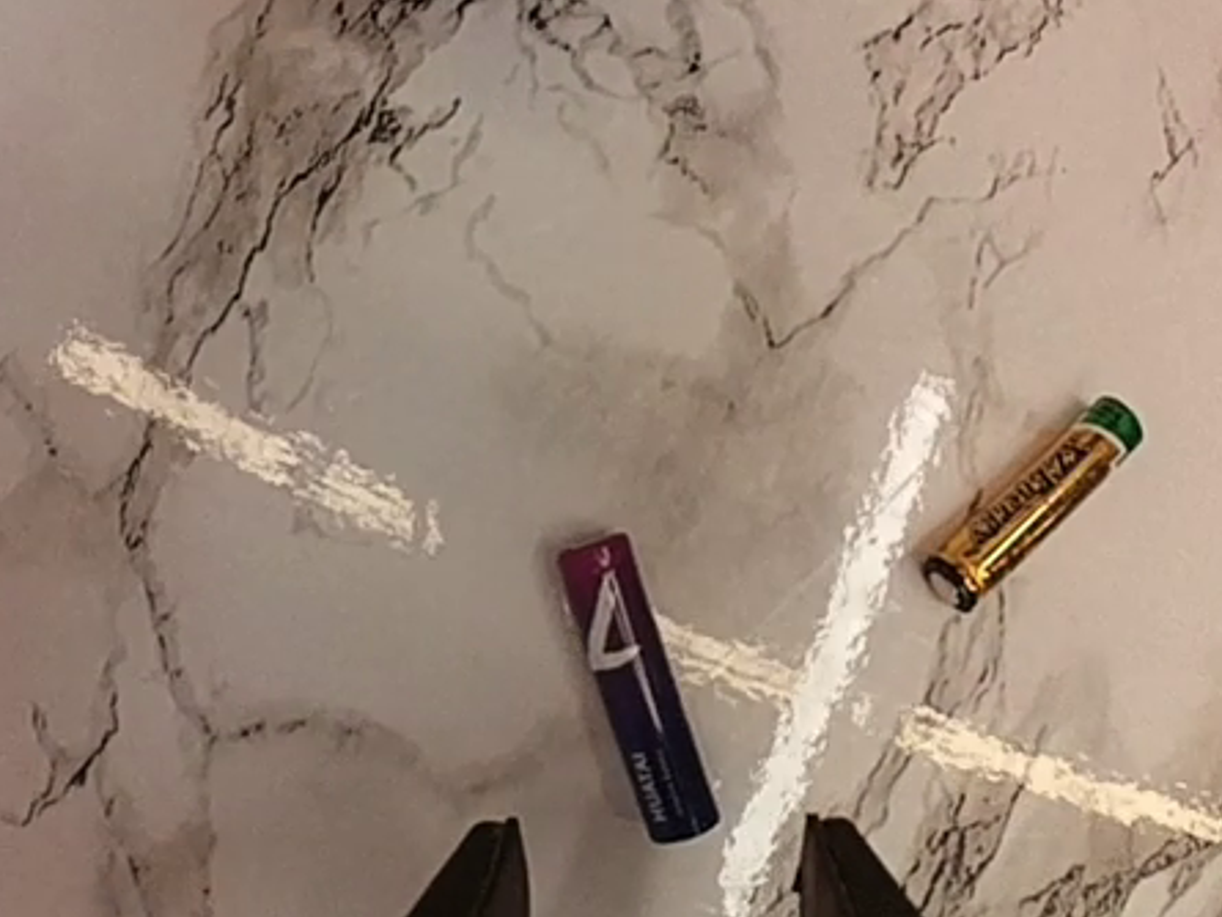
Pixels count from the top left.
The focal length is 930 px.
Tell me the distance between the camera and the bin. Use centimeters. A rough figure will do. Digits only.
No bin visible.
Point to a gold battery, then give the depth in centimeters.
(x=1031, y=506), 13cm
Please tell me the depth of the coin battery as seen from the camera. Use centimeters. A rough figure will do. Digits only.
Coin battery not found.
